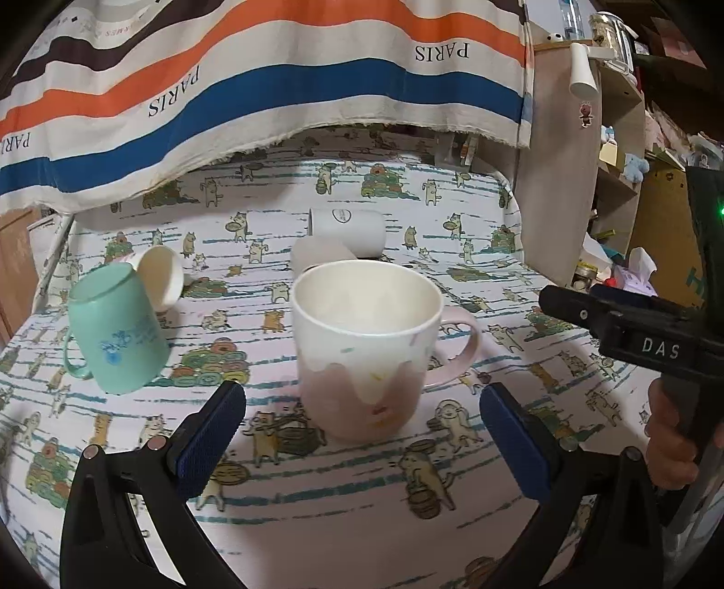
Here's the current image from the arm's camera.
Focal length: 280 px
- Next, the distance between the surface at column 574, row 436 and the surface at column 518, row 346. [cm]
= 12.3
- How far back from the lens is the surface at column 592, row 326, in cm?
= 10.9
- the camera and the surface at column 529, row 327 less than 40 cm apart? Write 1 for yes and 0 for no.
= 1
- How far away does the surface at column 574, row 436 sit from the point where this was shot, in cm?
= 15.8
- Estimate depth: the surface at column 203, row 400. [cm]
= 18.1
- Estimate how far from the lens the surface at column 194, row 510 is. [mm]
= 107
